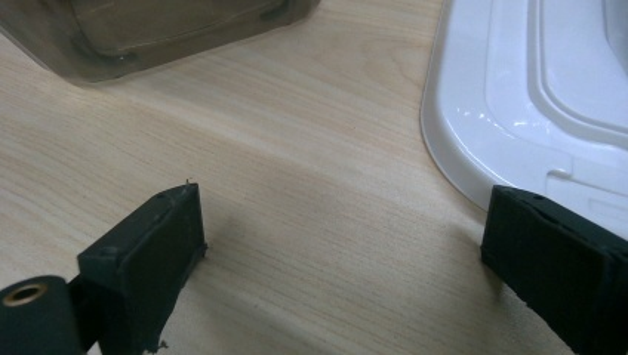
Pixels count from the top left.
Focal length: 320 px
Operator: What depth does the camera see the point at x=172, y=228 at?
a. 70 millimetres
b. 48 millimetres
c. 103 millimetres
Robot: a
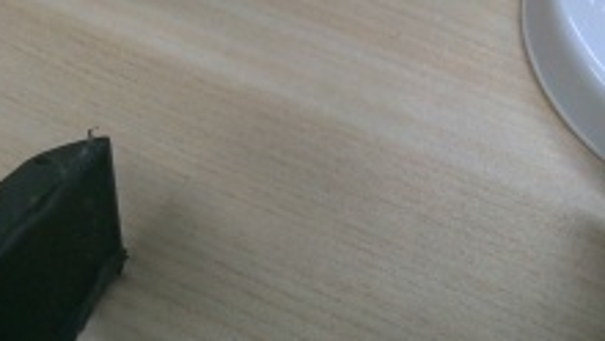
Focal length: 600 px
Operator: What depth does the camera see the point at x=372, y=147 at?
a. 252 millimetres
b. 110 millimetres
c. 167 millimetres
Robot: b
